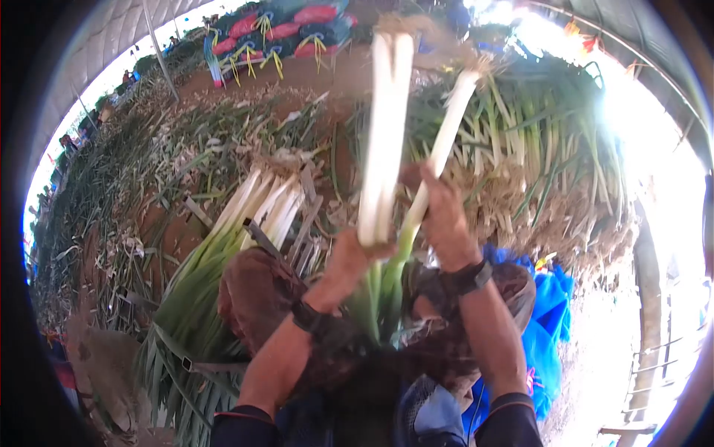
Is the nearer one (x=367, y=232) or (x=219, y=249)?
(x=367, y=232)

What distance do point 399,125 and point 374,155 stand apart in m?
0.053

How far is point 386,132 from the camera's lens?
28.4 cm

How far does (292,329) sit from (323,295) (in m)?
0.069

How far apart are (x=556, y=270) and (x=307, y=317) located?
3.692 ft

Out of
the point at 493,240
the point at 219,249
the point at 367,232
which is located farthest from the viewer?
the point at 493,240

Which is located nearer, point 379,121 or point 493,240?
point 379,121

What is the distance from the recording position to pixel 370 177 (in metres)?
0.310

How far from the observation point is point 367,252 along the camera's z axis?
0.328 metres

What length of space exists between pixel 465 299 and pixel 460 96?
0.989 feet

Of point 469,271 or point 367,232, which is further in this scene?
point 367,232

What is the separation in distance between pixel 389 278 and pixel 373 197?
188 mm

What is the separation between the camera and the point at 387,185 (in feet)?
1.040

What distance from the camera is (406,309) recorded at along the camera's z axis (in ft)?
2.560

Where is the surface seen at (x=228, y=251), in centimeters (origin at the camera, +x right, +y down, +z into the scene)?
(-41.4, 7.0, 56.0)

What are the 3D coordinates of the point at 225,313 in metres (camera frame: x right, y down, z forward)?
(-0.306, 0.178, 0.380)

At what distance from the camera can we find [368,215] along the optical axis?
1.087ft

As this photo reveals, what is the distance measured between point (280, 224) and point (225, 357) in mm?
438

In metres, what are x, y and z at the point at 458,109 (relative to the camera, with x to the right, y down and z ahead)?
(0.133, -0.183, 0.303)

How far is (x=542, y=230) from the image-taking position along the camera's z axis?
2.489ft

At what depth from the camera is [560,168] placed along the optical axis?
0.654 meters

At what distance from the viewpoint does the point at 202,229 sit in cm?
64.0

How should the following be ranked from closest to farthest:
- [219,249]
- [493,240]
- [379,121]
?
[379,121]
[219,249]
[493,240]
